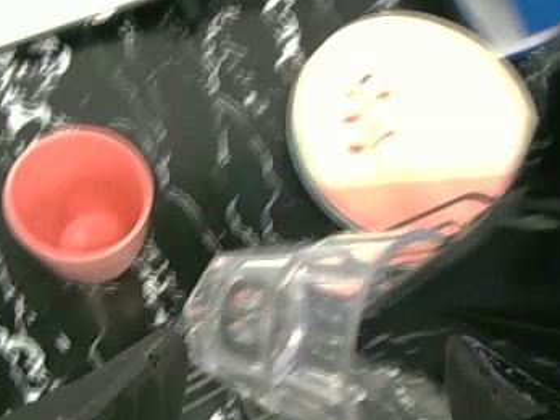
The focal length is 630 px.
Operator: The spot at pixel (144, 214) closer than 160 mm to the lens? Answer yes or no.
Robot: no
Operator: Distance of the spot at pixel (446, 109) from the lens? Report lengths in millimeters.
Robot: 535
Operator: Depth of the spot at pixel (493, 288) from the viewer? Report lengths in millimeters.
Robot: 144
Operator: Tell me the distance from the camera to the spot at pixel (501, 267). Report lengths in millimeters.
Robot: 139
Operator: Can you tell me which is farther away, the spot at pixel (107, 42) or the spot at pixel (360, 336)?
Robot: spot at pixel (107, 42)
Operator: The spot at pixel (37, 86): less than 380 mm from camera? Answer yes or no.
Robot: no
